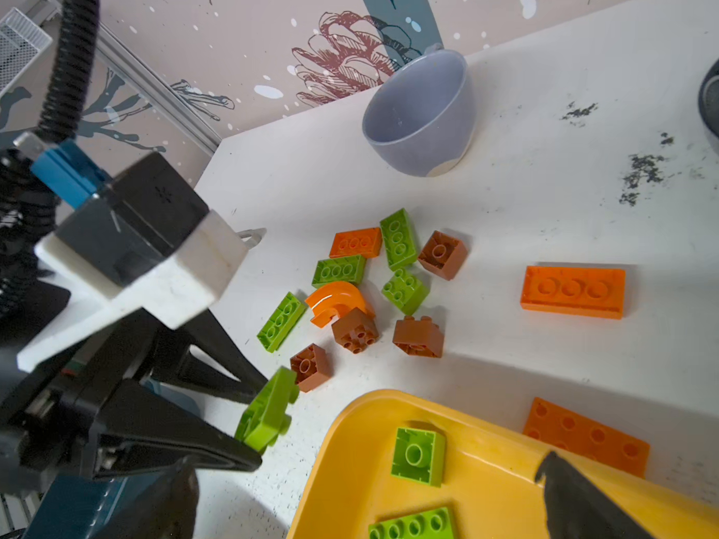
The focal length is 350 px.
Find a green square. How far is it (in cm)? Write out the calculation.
Pixel: (419, 446)
Edge pixels: (394, 452), (444, 460)
Apparent size = √((444 - 394)² + (460 - 452)²) = 51 px
Actual size ≈ 3.6 cm
Depth = focal length · actual size / apparent size = 350 · 3.6 / 51 = 24.7 cm
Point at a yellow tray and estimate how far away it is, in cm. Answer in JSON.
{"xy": [354, 493], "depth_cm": 25.8}
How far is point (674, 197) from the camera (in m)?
0.254
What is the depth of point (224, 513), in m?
0.342
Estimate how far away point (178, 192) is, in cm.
11.4
